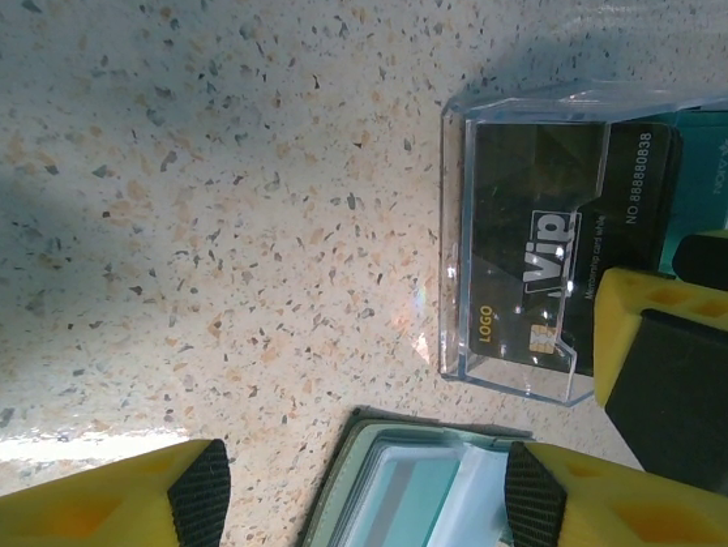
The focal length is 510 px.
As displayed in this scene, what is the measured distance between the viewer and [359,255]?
156 millimetres

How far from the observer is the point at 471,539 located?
248 millimetres

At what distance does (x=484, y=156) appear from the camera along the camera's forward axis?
167 millimetres

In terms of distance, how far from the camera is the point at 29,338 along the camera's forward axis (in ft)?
0.330

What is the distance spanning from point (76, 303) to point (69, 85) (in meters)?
0.043

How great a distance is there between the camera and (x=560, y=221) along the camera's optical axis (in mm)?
161

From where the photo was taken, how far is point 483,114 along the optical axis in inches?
6.60

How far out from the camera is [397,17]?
13.9cm

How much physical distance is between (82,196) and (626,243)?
14.8 cm

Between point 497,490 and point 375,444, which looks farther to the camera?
point 497,490

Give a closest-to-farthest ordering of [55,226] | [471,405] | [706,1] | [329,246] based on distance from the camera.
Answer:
[55,226] < [329,246] < [471,405] < [706,1]

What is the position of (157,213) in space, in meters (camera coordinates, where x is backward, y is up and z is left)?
(-0.111, 0.013, 0.045)

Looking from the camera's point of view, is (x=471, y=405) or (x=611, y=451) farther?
(x=611, y=451)

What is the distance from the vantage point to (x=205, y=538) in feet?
0.267

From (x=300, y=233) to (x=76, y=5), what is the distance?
7.0 centimetres

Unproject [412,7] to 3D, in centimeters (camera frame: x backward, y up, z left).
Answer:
(-14.2, 7.4, -1.4)

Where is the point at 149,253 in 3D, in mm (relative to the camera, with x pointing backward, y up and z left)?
(-112, 4, 48)

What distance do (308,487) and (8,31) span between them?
14.8 centimetres

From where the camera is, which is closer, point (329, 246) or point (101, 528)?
point (101, 528)

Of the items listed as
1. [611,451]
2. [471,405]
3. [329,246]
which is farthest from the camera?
[611,451]

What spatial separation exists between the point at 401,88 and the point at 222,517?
0.119m

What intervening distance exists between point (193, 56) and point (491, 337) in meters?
0.134

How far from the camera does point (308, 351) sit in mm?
153
